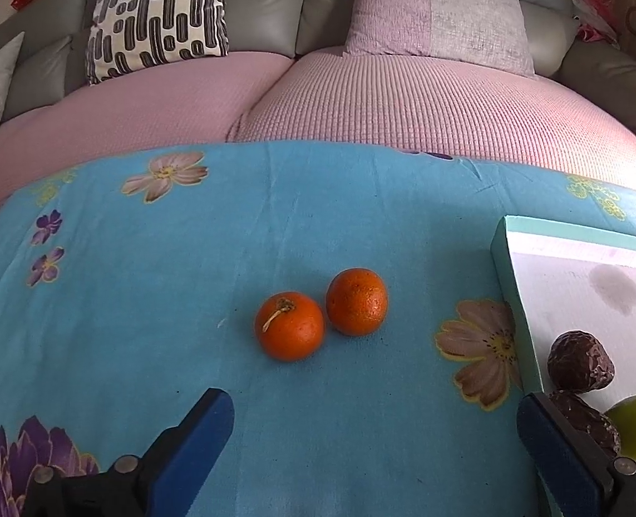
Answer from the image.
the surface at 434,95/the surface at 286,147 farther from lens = the surface at 434,95
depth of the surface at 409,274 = 209mm
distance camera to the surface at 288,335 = 160mm
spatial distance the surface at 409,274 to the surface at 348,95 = 306mm
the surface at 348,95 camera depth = 415mm
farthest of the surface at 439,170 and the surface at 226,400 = the surface at 439,170
